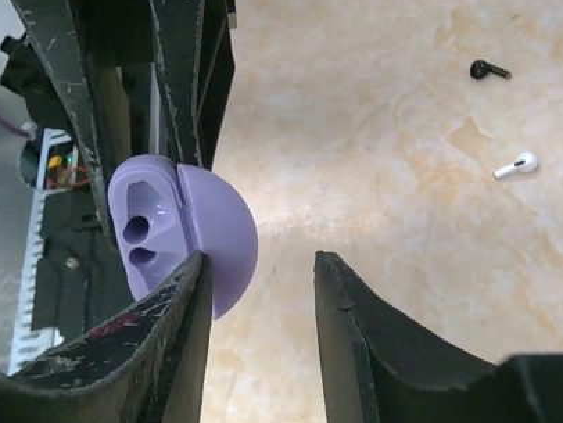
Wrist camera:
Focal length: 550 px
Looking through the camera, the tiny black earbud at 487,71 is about 45.6 centimeters away.
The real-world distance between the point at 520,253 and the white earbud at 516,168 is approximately 6.5 centimeters.
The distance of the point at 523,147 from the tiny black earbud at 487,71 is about 7.8 centimeters.
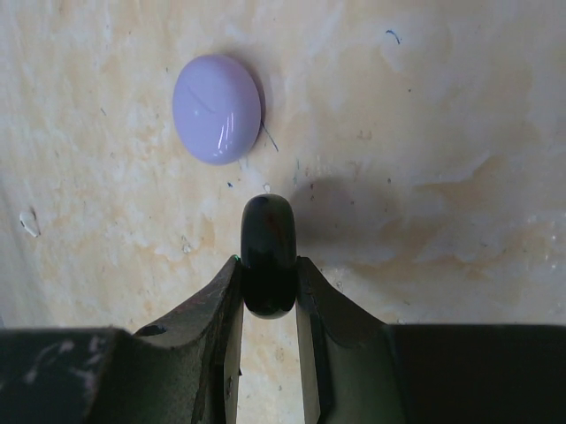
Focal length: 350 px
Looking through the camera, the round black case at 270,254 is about 12.4 centimeters away.
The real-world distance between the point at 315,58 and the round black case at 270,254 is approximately 7.8 centimeters.
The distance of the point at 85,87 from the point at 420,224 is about 25.4 centimeters.
